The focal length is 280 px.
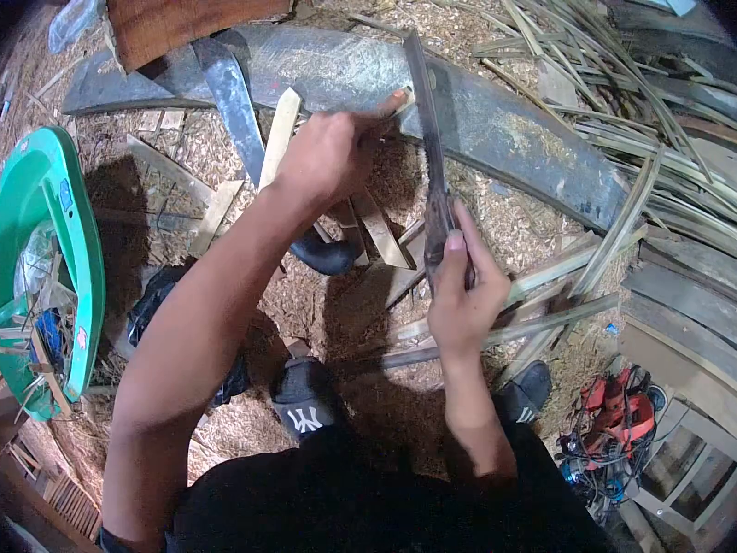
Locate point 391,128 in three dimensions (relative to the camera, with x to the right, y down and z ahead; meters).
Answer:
(0.027, -0.183, 0.316)

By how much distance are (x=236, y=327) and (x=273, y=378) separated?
0.27 m

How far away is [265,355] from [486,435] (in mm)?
342

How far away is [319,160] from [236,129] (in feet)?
0.44

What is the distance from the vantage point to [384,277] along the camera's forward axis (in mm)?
389

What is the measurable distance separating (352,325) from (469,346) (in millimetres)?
209

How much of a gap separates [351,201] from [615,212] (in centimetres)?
42.5

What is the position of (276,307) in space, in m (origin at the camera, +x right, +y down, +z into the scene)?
(-0.136, 0.045, 0.398)

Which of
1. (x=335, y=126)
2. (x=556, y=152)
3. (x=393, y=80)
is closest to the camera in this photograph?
(x=335, y=126)

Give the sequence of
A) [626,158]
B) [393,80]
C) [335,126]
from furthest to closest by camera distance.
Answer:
[626,158]
[393,80]
[335,126]

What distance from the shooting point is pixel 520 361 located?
0.43 metres

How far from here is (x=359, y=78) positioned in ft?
0.85

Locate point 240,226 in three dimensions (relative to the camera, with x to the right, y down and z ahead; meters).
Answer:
(-0.109, -0.042, 0.221)

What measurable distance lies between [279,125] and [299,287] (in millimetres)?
222

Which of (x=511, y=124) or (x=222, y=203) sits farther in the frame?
(x=222, y=203)

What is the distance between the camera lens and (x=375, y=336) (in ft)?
1.40

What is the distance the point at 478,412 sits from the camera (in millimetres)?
266

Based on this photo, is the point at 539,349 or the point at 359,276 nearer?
the point at 359,276

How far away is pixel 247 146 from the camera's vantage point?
27.8 cm

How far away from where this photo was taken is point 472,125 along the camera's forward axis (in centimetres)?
28.2

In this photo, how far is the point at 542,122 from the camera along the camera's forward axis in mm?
282

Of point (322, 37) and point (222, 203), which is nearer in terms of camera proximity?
point (322, 37)

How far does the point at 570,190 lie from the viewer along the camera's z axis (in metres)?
0.31
